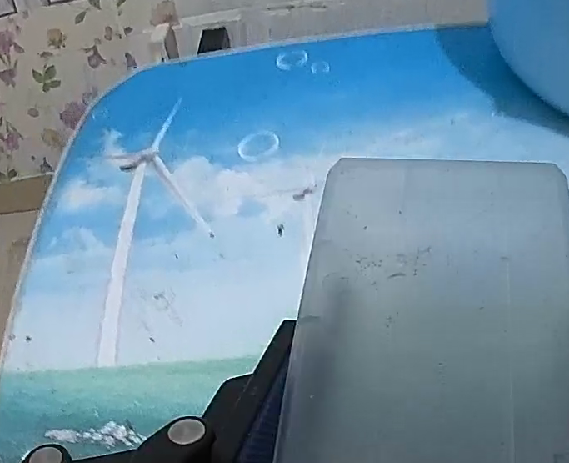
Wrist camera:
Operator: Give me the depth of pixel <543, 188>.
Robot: Approximately 11.0 cm
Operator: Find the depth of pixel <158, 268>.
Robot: Approximately 21.6 cm
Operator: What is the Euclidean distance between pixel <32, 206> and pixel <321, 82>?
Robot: Approximately 100.1 cm
